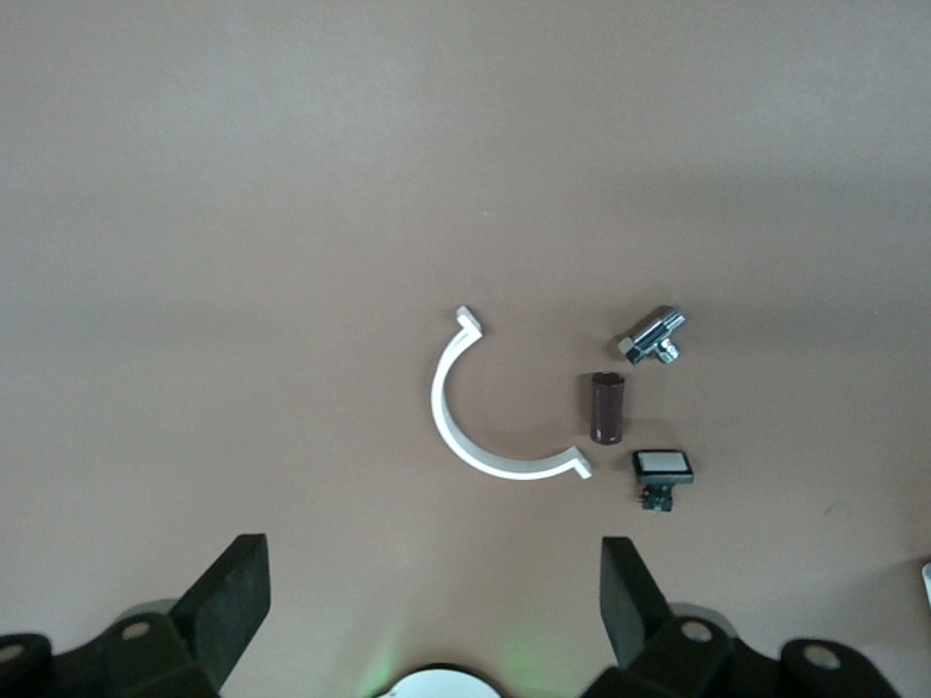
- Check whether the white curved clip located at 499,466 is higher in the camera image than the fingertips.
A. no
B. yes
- B
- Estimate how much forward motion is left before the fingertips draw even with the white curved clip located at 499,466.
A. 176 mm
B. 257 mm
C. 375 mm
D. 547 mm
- C
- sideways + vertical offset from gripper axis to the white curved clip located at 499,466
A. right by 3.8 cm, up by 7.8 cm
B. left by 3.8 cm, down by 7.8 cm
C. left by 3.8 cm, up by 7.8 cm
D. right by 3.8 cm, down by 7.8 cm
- D
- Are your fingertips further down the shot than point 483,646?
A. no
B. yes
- A
